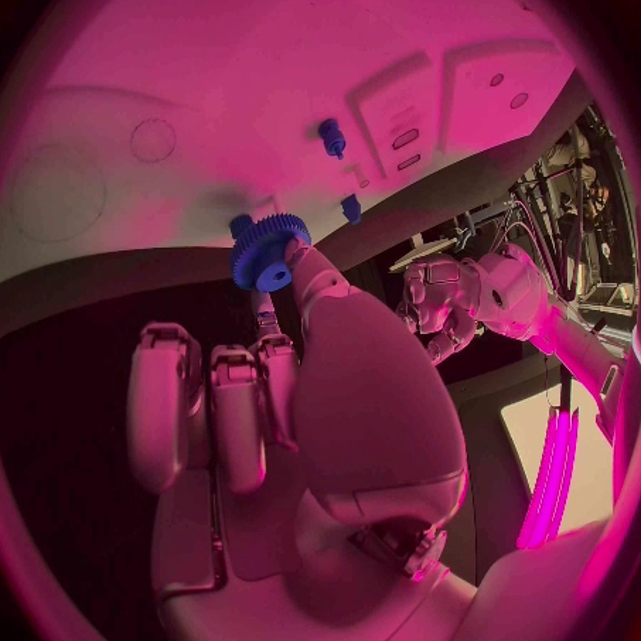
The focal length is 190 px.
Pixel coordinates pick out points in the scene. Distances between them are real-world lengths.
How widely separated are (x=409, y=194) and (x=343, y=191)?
0.13 m

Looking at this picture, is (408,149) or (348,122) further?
(408,149)

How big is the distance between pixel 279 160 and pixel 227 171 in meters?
0.04

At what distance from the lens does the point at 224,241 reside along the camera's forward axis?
0.18 meters

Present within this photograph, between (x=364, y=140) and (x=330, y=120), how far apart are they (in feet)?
0.13

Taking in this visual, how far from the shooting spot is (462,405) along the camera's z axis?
193.7cm

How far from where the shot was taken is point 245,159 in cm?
10.0

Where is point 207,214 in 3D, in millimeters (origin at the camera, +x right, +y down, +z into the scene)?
(-90, -69, 128)

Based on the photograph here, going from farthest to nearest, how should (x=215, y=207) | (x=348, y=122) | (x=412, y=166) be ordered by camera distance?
(x=412, y=166)
(x=215, y=207)
(x=348, y=122)

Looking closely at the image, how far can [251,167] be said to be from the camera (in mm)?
109

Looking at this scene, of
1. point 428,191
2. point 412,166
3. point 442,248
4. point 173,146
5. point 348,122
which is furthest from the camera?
point 442,248

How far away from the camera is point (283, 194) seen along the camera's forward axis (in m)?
0.15

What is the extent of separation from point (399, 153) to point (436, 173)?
11.4 centimetres

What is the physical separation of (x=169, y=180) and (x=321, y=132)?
0.10m

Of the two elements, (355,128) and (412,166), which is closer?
(355,128)

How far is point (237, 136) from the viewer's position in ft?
0.27

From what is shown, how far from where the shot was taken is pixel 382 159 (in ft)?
0.47

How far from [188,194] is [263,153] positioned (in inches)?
2.16

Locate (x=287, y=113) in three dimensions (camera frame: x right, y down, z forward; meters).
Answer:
(-0.017, -0.093, 0.082)

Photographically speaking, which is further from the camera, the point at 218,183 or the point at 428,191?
the point at 428,191

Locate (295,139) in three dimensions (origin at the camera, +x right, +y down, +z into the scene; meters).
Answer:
(-0.016, -0.094, 0.102)

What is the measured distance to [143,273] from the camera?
147 mm

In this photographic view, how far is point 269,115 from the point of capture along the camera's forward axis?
7.9 centimetres
